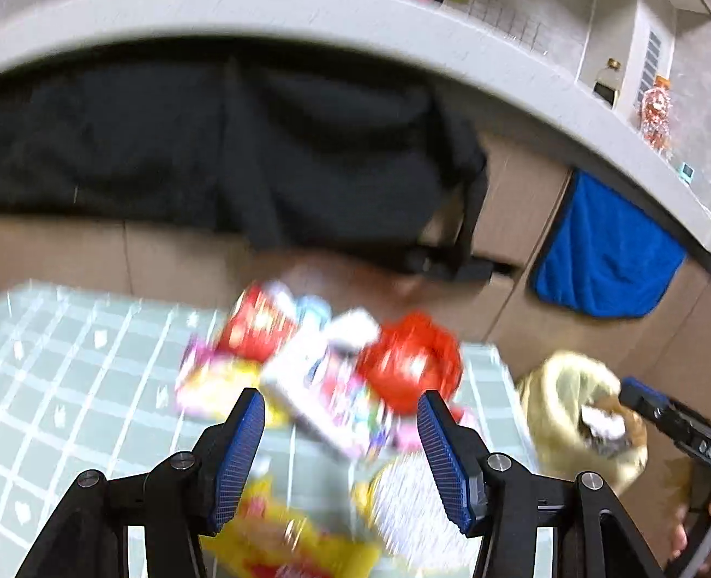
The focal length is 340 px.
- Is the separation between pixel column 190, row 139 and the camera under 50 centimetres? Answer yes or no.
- Yes
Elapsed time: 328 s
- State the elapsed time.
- 328 s
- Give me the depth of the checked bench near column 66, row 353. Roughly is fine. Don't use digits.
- Twenty-four centimetres
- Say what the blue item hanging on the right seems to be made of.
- It seems to be made of fabric.
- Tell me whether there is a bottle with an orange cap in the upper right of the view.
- Yes, there is.
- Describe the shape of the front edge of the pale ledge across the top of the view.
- It looks like a long, curved arc.
